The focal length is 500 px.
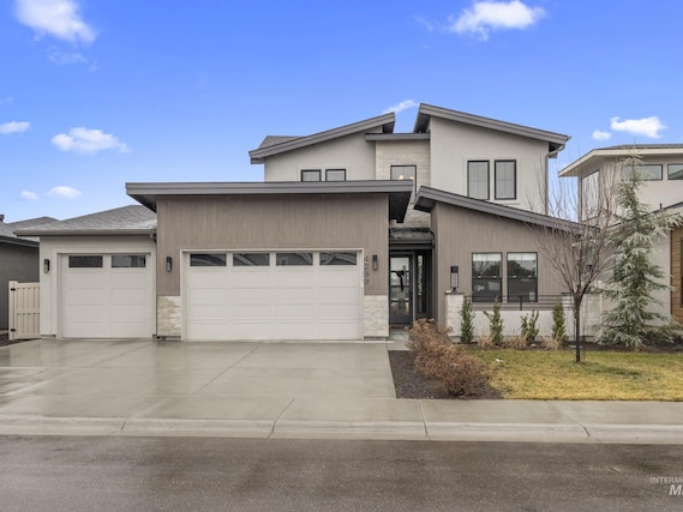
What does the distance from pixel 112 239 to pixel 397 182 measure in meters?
8.45

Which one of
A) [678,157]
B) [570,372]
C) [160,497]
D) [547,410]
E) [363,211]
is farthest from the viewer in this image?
[678,157]

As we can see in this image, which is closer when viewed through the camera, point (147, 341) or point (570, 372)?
point (570, 372)

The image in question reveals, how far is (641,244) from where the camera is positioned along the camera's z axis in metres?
13.5

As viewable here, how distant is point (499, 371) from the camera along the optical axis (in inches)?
382

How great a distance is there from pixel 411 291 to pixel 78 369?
36.2ft

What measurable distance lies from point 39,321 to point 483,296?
13.3m

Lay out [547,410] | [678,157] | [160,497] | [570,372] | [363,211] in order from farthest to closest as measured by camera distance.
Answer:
[678,157], [363,211], [570,372], [547,410], [160,497]

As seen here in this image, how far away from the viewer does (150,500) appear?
14.2 ft

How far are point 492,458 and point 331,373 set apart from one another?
15.1ft

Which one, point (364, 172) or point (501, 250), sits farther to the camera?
point (364, 172)

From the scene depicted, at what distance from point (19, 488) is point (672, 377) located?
10.1 m

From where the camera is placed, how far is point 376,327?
13853 mm

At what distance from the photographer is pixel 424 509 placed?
419 cm

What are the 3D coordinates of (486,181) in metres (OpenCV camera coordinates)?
(5.52, -2.83, 19.09)

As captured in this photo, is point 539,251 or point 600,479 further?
point 539,251

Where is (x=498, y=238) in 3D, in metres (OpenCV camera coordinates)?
(4.61, -0.53, 14.74)

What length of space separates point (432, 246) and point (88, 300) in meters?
10.5

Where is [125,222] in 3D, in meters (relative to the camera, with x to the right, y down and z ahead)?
(-6.81, -1.06, 15.74)

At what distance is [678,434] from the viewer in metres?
6.14

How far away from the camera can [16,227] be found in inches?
888

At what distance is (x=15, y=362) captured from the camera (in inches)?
431

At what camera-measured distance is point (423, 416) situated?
6.70m
